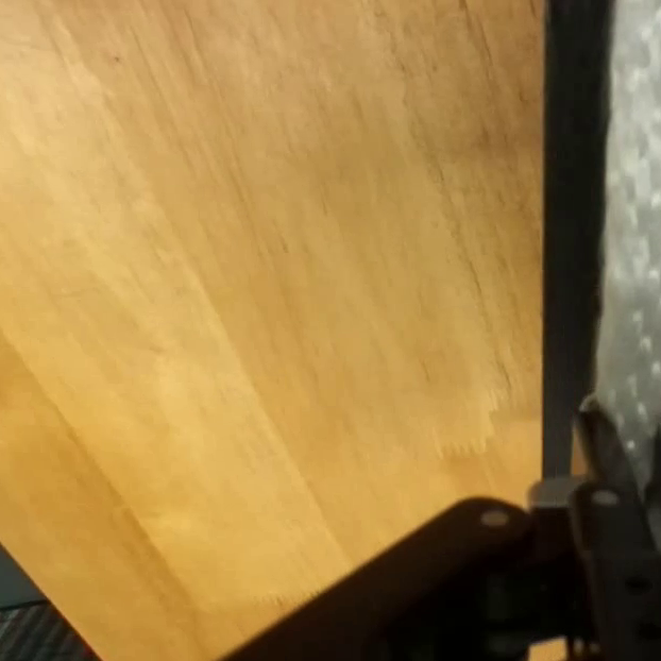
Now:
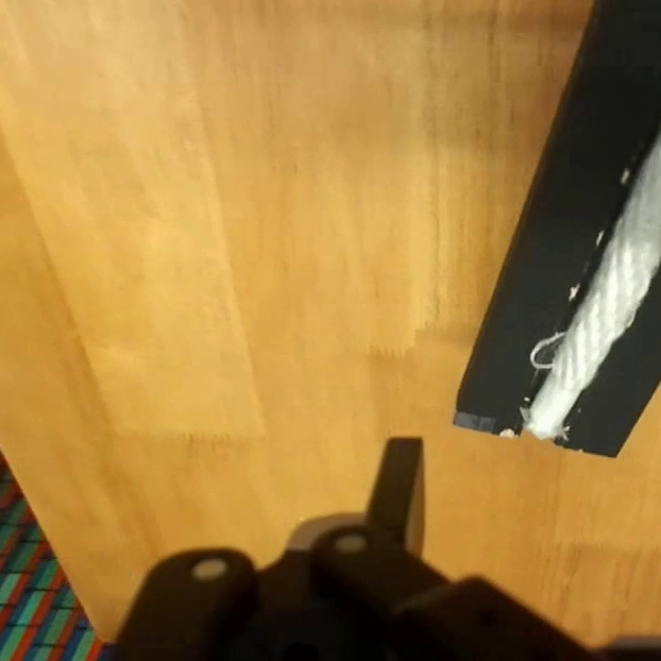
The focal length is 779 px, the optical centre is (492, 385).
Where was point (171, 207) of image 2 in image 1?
[171, 335]
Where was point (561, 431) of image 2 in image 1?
out of view
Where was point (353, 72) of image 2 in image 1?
[311, 105]
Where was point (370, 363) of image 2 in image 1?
[448, 467]
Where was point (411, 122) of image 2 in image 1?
[399, 146]
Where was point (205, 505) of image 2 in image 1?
out of view
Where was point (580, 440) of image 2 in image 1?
out of view
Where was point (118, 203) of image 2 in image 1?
[116, 346]
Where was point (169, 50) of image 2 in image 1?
[107, 148]
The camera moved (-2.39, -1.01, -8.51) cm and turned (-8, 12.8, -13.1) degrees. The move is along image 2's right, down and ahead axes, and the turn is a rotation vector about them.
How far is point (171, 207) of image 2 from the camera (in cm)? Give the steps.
Same point in image 1: (171, 335)
Lens distortion: small
With the camera's turn undone = (171, 335) rotated by (8, -12.8, 13.1) degrees = (-31, 105)
Shift in x = -31 - 171 = -202 px
Pixels from centre = -31 - 492 = -523 px
Depth = (focal length * move right - pixels from centre * move ahead) / shift = (779 * (-2.39) - (-523) * (-8.51)) / (-202) = (-1861.81 - 4450.73) / (-202) = -6312.54 / (-202) = 31.3 cm
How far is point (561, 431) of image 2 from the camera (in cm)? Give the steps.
Same point in image 1: out of view, so can't triangulate
Estimated depth: about 29.5 cm
